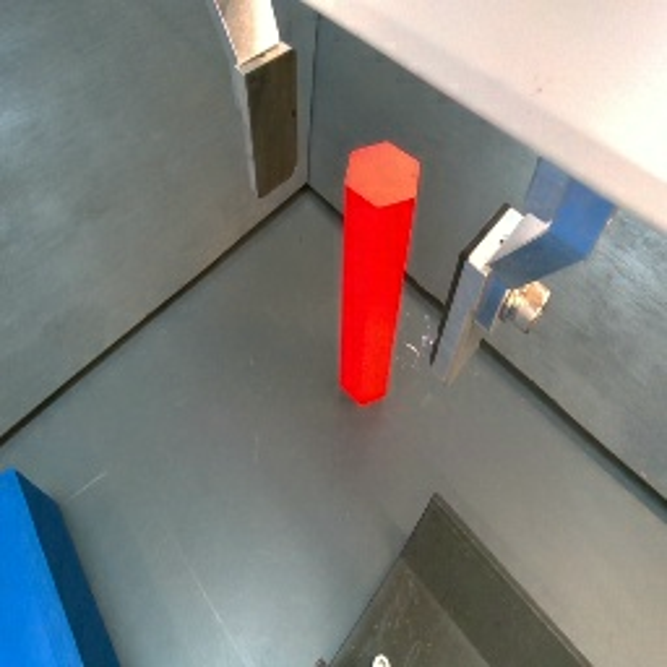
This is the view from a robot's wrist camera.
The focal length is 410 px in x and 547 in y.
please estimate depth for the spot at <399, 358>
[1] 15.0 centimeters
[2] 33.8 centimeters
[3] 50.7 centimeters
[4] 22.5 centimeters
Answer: [2]
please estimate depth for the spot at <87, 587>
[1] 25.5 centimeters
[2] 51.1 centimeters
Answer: [1]
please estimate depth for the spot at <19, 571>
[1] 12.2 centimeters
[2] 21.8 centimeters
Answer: [2]
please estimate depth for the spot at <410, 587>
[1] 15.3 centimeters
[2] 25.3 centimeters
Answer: [2]
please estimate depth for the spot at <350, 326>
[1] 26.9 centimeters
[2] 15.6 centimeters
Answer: [1]
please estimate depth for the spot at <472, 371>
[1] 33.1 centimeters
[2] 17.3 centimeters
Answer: [1]
